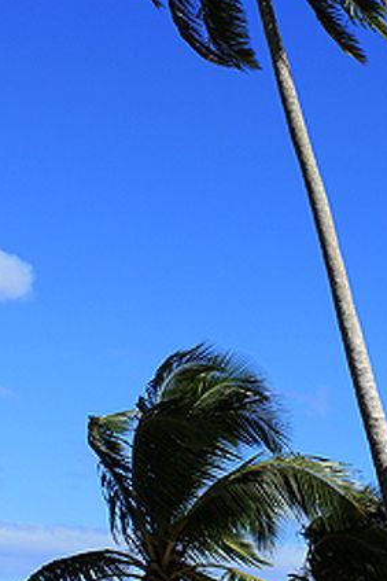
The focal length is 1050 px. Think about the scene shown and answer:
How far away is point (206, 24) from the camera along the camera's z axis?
14911 mm

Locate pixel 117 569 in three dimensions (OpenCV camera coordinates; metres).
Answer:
(-0.84, 3.12, 11.82)

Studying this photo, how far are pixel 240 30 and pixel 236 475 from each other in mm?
6653

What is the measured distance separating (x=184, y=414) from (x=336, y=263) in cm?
247

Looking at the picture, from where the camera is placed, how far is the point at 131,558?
11781 millimetres

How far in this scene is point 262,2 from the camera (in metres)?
13.2

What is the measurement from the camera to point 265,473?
1169 cm

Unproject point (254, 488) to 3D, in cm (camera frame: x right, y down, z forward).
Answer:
(68, 219, 1158)

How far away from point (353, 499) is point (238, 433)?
156 cm

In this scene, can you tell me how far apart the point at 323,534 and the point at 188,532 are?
1.98 metres

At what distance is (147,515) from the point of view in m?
11.6

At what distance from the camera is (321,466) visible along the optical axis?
39.6 feet

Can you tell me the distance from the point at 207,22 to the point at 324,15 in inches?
65.4

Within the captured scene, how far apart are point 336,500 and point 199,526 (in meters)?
1.66

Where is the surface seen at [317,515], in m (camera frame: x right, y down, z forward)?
(1.45, 2.63, 12.12)

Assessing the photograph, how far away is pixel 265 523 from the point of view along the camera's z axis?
12.1 m

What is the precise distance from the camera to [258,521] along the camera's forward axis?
11.8m

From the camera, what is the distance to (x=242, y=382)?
12637 millimetres
